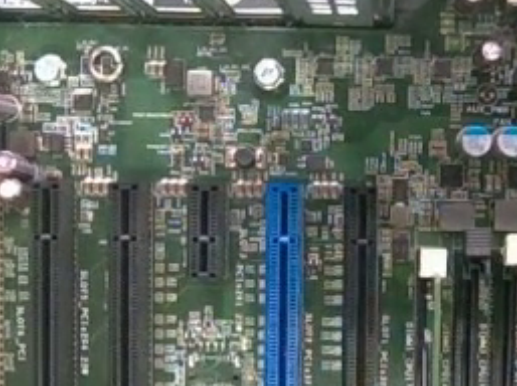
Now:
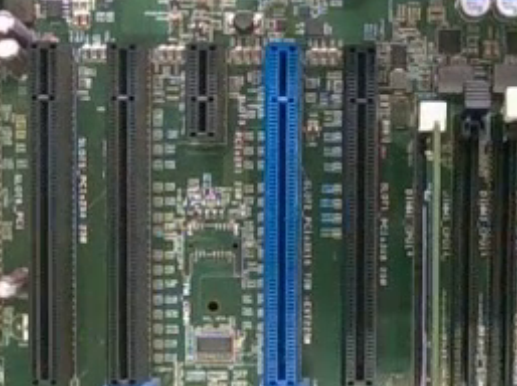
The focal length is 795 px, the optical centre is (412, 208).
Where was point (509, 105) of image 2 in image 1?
[510, 251]
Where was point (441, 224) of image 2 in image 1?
[441, 359]
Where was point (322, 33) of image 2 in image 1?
[324, 167]
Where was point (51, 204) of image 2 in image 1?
[52, 341]
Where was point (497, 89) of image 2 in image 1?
[498, 227]
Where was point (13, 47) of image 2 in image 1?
[15, 187]
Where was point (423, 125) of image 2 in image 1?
[424, 271]
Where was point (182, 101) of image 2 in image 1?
[183, 235]
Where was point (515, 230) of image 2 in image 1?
[515, 362]
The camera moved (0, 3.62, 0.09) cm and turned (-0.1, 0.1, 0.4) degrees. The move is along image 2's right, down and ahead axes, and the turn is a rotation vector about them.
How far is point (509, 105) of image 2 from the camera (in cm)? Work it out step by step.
Same point in image 1: (510, 251)
Lens distortion: small
With the camera's turn undone = (510, 251) rotated by (0.1, -0.1, -0.4) degrees = (509, 249)
Disparity in y = 249 - 105 = 144 px
Pixels from centre = 249 - 208 = 41 px
Depth = (focal length * move down - pixels from centre * move ahead) / disparity = (795 * 3.62 - 41 * 0.09) / 144 = (2877.9 - 3.69) / 144 = 2874.21 / 144 = 20.0 cm
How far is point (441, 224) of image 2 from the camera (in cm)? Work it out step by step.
Same point in image 1: (441, 359)
Lens distortion: small
With the camera's turn undone = (441, 359) rotated by (0.1, -0.1, -0.4) degrees = (441, 357)
Disparity in y = 357 - 224 = 133 px
Pixels from centre = 357 - 208 = 149 px
Depth = (focal length * move down - pixels from centre * move ahead) / disparity = (795 * 3.62 - 149 * 0.09) / 133 = (2877.9 - 13.41) / 133 = 2864.49 / 133 = 21.5 cm
